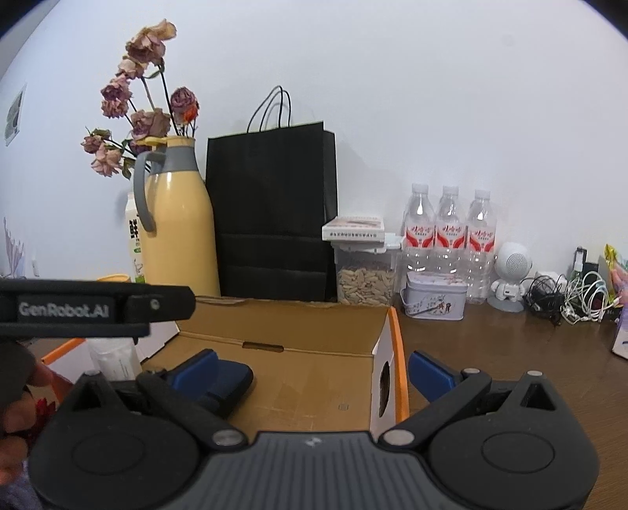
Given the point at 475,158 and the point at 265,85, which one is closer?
the point at 475,158

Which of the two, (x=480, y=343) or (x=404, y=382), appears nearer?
(x=404, y=382)

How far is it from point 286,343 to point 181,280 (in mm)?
209

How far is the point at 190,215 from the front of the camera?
1.401 ft

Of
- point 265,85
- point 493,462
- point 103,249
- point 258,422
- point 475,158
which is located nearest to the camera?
point 493,462

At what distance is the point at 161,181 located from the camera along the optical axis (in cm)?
40.3

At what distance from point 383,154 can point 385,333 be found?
0.383 m

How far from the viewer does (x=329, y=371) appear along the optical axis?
0.329 metres

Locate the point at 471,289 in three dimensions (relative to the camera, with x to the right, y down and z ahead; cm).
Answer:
(30.9, 1.4, 51.8)

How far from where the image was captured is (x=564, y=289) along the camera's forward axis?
429mm

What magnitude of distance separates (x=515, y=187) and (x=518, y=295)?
0.222 metres

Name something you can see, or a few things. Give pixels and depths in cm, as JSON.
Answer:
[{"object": "white bottle", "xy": [114, 357], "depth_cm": 20.7}, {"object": "case", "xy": [228, 384], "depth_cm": 26.0}]

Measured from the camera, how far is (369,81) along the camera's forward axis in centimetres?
48.7

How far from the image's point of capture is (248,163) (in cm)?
50.3

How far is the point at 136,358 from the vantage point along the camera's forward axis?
227mm

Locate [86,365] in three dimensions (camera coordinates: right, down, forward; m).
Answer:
(-0.249, 0.090, 0.236)

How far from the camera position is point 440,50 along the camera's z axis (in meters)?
0.423

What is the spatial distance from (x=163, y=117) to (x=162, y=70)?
0.338 feet
